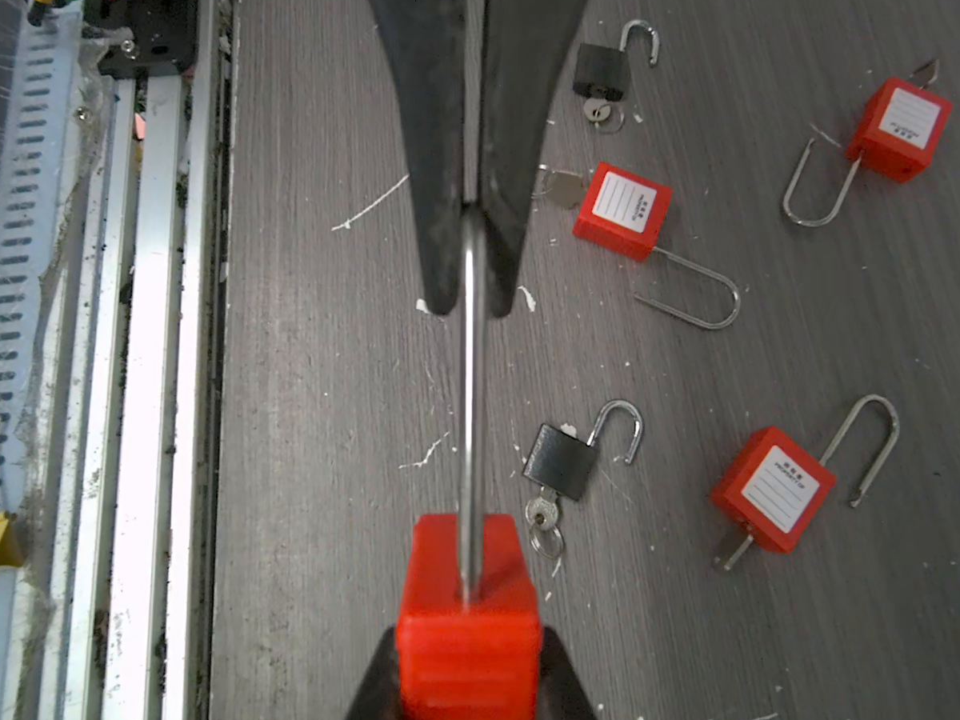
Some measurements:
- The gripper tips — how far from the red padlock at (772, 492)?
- roughly 229 millimetres
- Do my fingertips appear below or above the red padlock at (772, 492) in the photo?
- below
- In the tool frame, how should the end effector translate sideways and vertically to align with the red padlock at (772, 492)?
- right by 152 millimetres, then down by 93 millimetres
